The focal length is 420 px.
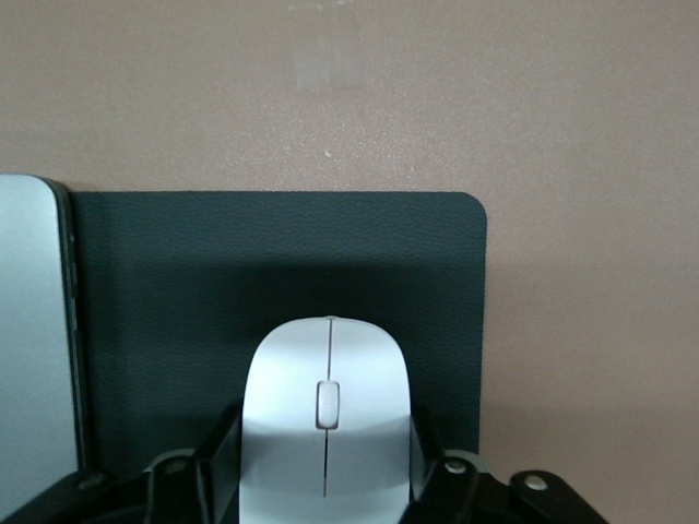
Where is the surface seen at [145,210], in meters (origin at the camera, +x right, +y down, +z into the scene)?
(-0.074, -0.020, 0.151)

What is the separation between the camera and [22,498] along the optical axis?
15.1cm

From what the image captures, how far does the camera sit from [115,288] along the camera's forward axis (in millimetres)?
152

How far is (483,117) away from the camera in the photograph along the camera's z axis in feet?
0.51

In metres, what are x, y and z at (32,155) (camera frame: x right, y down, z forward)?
(-0.114, -0.039, 0.149)

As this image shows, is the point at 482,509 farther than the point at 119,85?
No

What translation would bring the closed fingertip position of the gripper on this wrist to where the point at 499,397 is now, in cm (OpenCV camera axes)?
(6.8, -1.1, 0.0)

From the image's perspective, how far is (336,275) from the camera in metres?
0.16

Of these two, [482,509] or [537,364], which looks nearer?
[482,509]

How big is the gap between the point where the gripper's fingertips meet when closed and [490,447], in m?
0.07

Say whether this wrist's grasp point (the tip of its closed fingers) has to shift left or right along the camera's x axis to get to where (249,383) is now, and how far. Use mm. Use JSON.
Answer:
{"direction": "left", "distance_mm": 24}

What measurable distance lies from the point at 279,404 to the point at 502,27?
154 millimetres

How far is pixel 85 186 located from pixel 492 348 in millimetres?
162

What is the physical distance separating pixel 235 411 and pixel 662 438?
169mm

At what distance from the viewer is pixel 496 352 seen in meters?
0.16

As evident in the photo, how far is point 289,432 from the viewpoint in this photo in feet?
0.46

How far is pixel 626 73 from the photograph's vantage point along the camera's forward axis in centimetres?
15.4

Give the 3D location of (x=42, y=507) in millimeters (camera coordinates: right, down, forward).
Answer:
(-72, 56, 98)

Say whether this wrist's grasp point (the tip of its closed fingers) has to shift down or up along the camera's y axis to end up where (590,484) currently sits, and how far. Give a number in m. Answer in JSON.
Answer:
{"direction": "down", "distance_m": 0.026}

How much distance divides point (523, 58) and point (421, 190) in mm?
60

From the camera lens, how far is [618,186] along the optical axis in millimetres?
158

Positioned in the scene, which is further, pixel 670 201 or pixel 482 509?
pixel 670 201

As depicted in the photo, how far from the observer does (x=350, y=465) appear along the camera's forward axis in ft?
0.45

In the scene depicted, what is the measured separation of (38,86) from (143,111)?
3.6 cm
